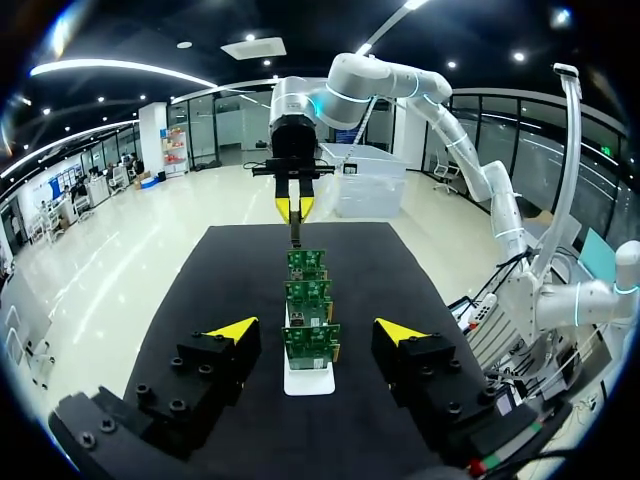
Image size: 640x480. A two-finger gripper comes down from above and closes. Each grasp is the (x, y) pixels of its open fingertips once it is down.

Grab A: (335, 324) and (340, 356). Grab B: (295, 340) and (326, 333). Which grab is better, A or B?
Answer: A

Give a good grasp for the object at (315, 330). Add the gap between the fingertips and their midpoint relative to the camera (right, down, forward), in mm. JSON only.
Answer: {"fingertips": [[278, 336], [341, 331]], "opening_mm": 76, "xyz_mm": [-14, 108, 234]}

